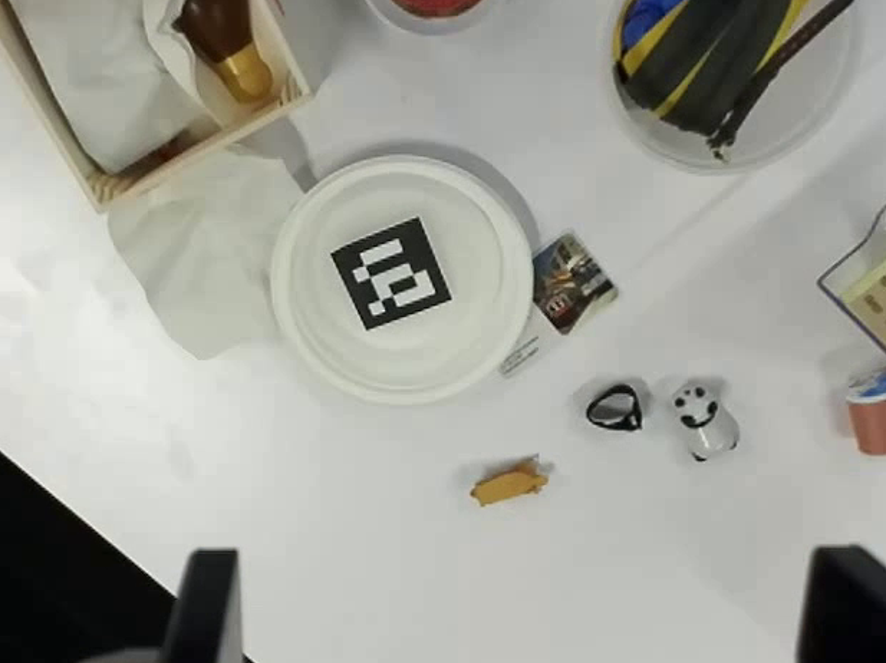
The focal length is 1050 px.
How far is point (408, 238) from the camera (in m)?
0.616
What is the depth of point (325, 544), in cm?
72.7
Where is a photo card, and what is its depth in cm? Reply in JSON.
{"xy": [573, 281], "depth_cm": 62.2}
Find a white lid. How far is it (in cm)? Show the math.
Position in the image: (471, 317)
Edges: (270, 280), (530, 280)
Span in pixels = 530 - 270 = 260 px
True span ≈ 15.3 cm
Depth = focal length * true span / span in pixels = 1050 * 15.3 / 260 = 61.8 cm
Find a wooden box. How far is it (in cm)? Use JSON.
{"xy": [32, 83], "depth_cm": 53.7}
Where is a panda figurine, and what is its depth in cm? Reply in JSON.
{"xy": [702, 422], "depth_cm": 64.7}
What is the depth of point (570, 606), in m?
0.732
